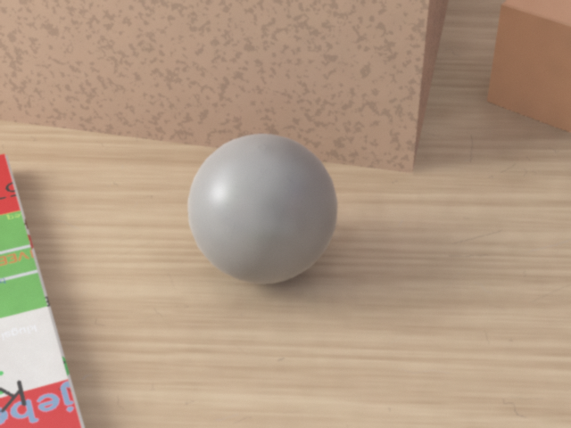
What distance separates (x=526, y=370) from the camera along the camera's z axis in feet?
1.15

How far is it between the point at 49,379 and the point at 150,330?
0.149 ft

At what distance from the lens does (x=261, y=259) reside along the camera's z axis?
0.35 metres

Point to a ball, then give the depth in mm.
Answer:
(262, 209), 347 mm

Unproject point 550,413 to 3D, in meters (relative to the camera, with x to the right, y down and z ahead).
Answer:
(0.089, 0.067, 0.335)

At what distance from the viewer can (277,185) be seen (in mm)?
349

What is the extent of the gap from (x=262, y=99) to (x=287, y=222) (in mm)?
100

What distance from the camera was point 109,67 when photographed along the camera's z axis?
1.445 feet

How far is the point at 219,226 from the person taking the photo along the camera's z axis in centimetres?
35.2

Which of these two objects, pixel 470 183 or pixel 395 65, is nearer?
pixel 395 65

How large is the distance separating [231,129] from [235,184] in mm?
101

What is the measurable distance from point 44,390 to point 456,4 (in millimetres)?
343

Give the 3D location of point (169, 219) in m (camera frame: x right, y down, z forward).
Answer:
(-0.049, 0.002, 0.415)

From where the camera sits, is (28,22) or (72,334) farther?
(28,22)

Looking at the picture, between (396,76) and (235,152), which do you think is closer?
(235,152)

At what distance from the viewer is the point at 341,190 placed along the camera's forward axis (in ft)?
1.41

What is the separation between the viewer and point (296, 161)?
35.6 cm

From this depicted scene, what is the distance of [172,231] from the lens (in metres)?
0.41
